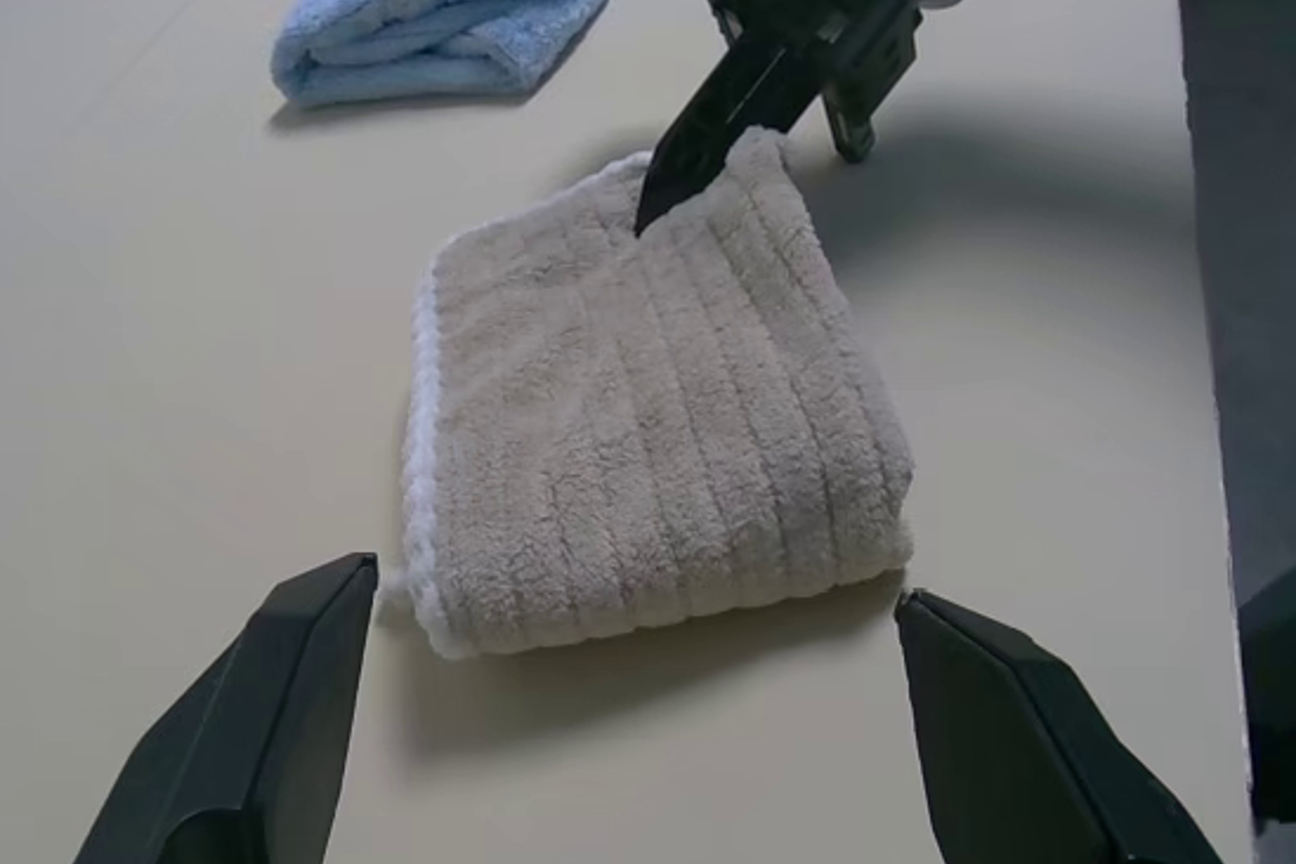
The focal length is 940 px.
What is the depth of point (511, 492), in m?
0.246
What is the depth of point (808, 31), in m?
0.284
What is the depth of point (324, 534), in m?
0.312
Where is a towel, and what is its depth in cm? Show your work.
Position in the image: (355, 43)
Edge pixels: (275, 47), (565, 47)
Size in the image = 565 - 275 = 290 px
Real size ≈ 12.9 cm
Distance = focal length * real size / size in the image = 940 * 12.9 / 290 = 41.8 cm
